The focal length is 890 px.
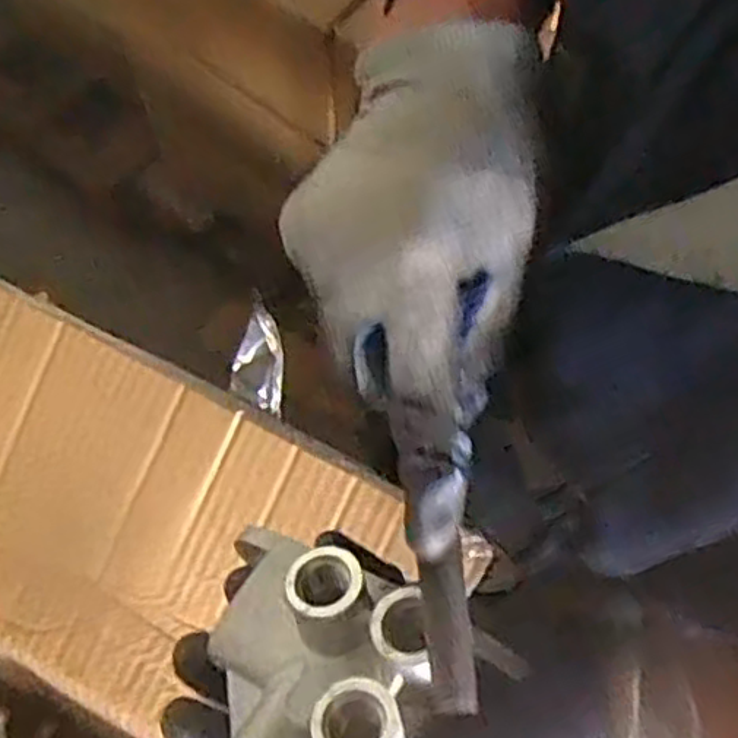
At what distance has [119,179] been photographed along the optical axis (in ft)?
4.694

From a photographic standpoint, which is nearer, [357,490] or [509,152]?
[509,152]

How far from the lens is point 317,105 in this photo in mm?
1086

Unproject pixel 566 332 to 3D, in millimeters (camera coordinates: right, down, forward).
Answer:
(67, -13, 302)

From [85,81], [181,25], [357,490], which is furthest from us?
[85,81]

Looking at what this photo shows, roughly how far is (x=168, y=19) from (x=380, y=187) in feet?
2.661

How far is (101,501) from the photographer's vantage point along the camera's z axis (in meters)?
0.532

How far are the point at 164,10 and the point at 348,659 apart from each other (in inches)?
34.28

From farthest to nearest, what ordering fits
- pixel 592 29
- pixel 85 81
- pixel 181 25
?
1. pixel 85 81
2. pixel 181 25
3. pixel 592 29

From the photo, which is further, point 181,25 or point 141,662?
point 181,25

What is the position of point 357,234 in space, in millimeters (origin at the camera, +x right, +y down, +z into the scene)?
(-4, -45, 289)

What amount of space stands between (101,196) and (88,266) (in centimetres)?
11.9

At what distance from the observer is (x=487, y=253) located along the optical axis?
0.298 meters

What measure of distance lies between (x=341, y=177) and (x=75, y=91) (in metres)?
1.289

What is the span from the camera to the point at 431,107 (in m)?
0.298

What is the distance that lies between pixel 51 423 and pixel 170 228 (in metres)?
0.951

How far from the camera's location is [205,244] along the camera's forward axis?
4.664 feet

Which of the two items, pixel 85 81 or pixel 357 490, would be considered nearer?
pixel 357 490

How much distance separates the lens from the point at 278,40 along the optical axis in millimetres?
991

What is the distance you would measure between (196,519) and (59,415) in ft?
0.338

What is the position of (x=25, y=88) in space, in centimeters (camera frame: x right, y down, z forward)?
(-57.8, -47.2, 145.1)

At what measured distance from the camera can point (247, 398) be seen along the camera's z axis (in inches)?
19.75

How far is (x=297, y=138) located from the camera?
111.1 centimetres
